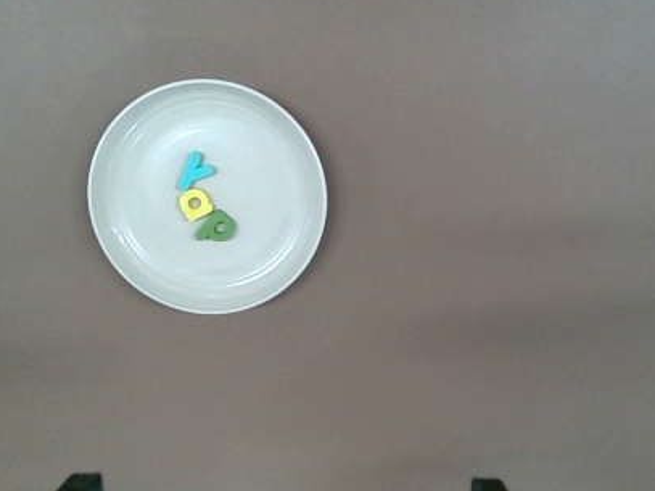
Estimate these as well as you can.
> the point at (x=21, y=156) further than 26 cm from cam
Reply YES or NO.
YES
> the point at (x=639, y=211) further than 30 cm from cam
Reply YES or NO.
YES
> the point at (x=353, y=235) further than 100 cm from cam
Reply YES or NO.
NO
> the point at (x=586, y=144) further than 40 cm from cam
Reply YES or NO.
YES
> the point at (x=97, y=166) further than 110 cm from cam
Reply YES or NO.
NO
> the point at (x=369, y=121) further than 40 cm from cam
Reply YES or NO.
YES
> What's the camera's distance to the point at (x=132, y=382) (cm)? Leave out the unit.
58.5
